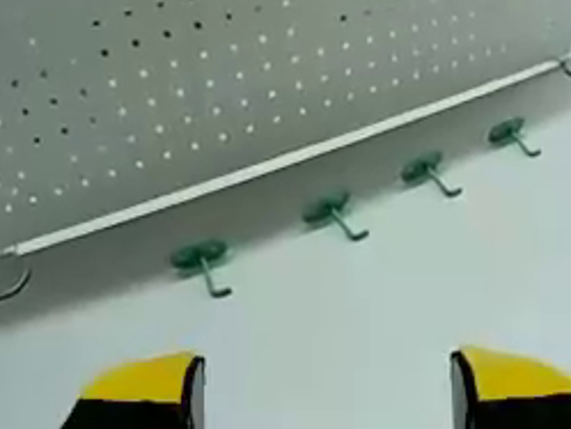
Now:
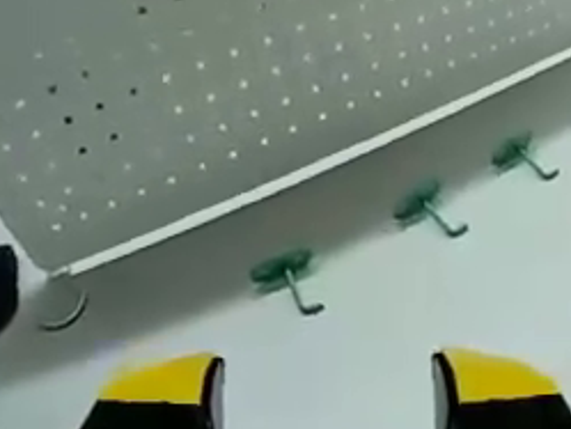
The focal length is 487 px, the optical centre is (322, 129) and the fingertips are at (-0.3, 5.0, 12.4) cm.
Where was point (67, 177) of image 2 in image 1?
[22, 163]
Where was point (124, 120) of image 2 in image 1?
[75, 116]
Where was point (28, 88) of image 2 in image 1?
out of view
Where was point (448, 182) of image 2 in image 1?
[356, 193]
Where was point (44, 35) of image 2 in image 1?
[16, 35]
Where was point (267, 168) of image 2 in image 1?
[195, 171]
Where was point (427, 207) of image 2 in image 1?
[334, 214]
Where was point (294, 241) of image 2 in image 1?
[211, 233]
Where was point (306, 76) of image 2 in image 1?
[238, 91]
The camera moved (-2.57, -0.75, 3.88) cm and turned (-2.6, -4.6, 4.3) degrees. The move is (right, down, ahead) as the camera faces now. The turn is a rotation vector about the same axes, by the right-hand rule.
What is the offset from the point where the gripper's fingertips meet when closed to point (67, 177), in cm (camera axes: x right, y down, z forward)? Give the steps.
Match in image 1: (22, 163)
Lens distortion: too large to triangulate
Depth by eye: about 31.9 cm
Right of the camera: about -18.5 cm
Down from the camera: about 3.5 cm
Offset = (right, down, depth) - fingertips = (-18.5, 3.5, 31.9) - (-0.3, 5.0, 12.4) = (-18.2, -1.5, 19.5) cm
Is that point where the fingertips would close? no
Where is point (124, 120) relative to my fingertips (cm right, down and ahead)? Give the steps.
Match in image 1: (75, 116)
Lens distortion: too large to triangulate
Depth by eye: about 32.1 cm
Right of the camera: about -13.8 cm
Down from the camera: about -0.6 cm
Offset = (right, down, depth) - fingertips = (-13.8, -0.6, 32.1) - (-0.3, 5.0, 12.4) = (-13.5, -5.6, 19.7) cm
Is that point where the fingertips would close? no
